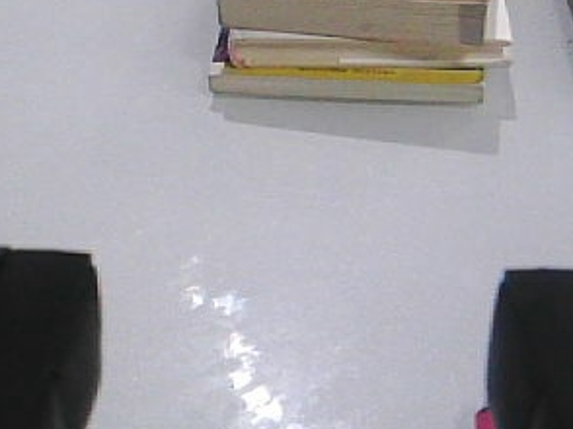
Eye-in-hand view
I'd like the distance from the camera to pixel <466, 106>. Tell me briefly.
Pixel <466, 106> lies at roughly 52.4 centimetres from the camera.

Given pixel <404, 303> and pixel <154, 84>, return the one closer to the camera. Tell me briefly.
Checking pixel <404, 303> against pixel <154, 84>, the one with less depth is pixel <404, 303>.

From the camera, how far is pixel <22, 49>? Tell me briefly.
From where the picture was taken, pixel <22, 49> is about 57.7 centimetres away.

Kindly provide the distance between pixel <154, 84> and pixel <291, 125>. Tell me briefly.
The distance from pixel <154, 84> to pixel <291, 125> is 8.8 centimetres.

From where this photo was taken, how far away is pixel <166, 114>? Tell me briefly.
Pixel <166, 114> is at a depth of 53.0 centimetres.

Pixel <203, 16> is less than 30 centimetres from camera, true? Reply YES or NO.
NO

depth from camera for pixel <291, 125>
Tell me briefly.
In this image, the depth of pixel <291, 125> is roughly 51.8 centimetres.

